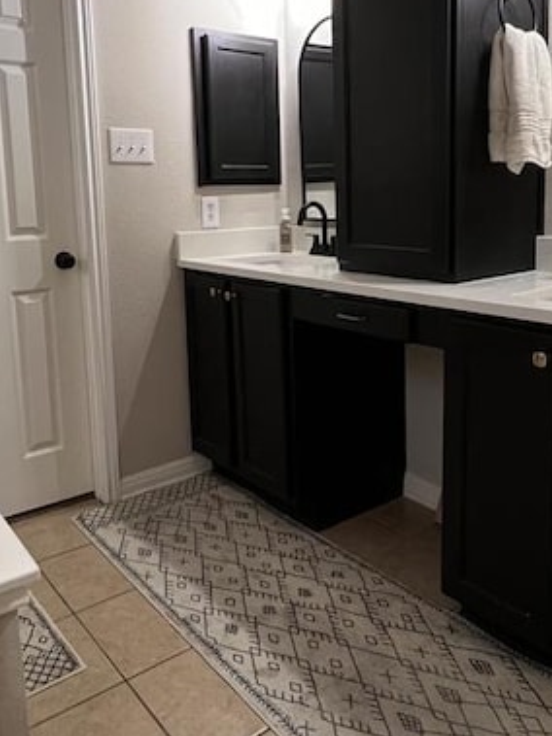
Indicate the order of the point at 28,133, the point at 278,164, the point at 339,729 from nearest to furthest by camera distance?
the point at 339,729 → the point at 28,133 → the point at 278,164

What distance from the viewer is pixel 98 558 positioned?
2.29 metres

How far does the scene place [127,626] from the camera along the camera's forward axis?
1.94 meters

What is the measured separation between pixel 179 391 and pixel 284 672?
4.17 ft

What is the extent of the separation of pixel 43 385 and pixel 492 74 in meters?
1.85

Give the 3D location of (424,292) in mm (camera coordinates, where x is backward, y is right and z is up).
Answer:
(-1696, 382, 207)

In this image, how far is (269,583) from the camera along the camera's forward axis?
2.08 m

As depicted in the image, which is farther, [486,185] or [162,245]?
[162,245]

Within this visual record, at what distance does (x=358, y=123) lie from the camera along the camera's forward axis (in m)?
1.94

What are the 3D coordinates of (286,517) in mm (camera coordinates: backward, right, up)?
(-2453, 41, -497)

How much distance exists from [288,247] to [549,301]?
1.47 metres

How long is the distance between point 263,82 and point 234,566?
72.8 inches

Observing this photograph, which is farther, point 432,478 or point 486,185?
point 432,478

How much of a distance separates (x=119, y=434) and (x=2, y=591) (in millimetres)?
1541

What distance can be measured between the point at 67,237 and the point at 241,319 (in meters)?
0.71

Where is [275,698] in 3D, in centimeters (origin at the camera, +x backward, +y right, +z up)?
(-165, 0, -73)

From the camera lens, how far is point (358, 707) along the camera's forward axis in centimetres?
161

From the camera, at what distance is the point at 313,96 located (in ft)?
8.53

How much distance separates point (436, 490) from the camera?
2466mm

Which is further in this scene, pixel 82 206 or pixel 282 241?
pixel 282 241

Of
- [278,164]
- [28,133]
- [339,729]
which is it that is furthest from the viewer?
[278,164]

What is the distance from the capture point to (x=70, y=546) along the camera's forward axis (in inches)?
93.4

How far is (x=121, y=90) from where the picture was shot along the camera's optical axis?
2.33 meters
